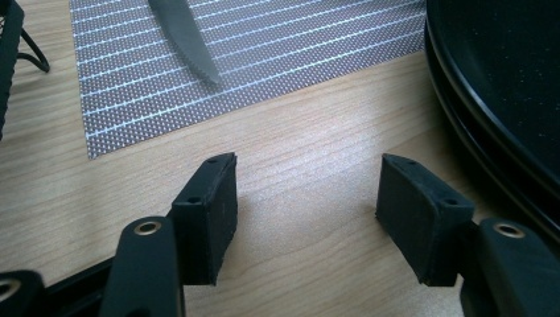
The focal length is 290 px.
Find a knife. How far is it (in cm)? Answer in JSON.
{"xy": [184, 40], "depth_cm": 15.3}
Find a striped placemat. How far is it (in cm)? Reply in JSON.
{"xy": [278, 60], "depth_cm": 15.0}
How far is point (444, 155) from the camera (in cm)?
12.2
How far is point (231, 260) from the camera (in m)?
0.099
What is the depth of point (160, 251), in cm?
5.7
